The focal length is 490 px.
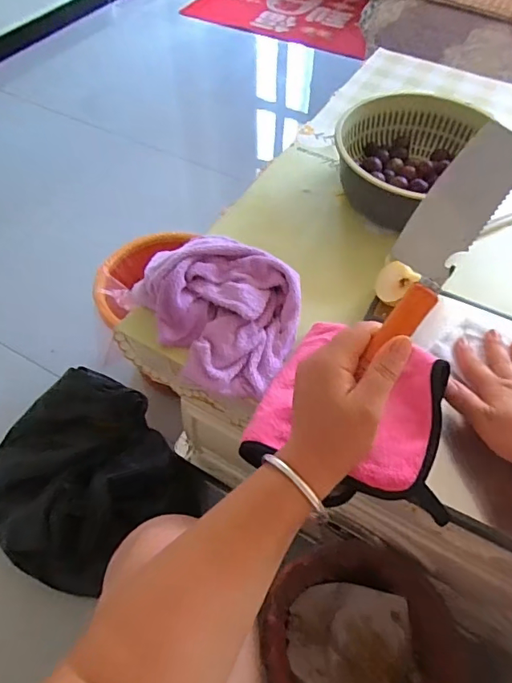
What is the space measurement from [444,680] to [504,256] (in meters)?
0.533

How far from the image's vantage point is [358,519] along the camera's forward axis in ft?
2.142

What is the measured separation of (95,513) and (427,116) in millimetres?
716

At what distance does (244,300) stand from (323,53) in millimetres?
1994

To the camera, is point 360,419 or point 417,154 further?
point 417,154

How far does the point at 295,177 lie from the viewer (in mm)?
705

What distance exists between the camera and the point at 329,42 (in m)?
2.069

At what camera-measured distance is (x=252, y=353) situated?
0.499 m

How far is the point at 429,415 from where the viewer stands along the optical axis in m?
0.433

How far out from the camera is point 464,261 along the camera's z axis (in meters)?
0.611

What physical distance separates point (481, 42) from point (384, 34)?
25.1 cm

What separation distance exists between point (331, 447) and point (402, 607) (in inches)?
17.86

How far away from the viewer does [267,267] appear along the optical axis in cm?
52.4

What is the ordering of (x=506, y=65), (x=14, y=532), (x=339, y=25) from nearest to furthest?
(x=14, y=532)
(x=506, y=65)
(x=339, y=25)

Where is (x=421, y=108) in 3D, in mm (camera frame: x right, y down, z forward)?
(224, -314, 657)

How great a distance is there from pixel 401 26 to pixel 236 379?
1203 mm

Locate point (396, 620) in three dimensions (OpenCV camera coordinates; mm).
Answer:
(187, 372, 648)

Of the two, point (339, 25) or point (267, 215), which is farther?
point (339, 25)

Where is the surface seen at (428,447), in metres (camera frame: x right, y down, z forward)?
(0.149, 0.092, 0.420)

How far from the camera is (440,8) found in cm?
119.4

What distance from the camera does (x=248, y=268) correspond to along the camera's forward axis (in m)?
0.530

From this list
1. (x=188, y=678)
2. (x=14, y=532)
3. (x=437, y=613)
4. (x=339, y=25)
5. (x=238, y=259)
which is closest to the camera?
(x=188, y=678)

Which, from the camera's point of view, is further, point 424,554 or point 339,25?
point 339,25
